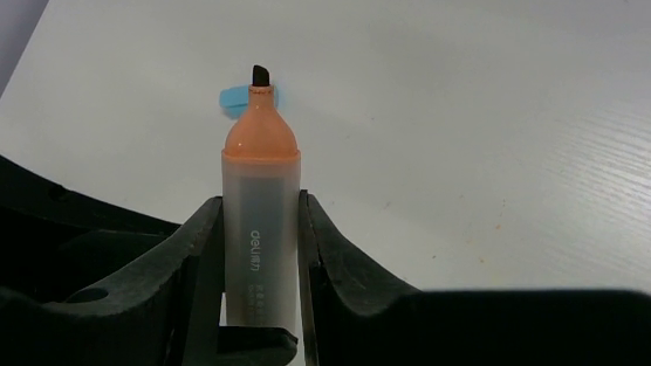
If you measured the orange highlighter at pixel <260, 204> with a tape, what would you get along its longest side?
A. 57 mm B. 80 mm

B.

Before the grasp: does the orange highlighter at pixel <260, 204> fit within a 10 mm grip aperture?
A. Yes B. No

B.

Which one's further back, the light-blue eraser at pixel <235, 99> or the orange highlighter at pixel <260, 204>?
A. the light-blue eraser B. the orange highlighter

A.

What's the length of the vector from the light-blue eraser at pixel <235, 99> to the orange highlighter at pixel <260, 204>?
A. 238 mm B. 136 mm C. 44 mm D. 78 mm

A.

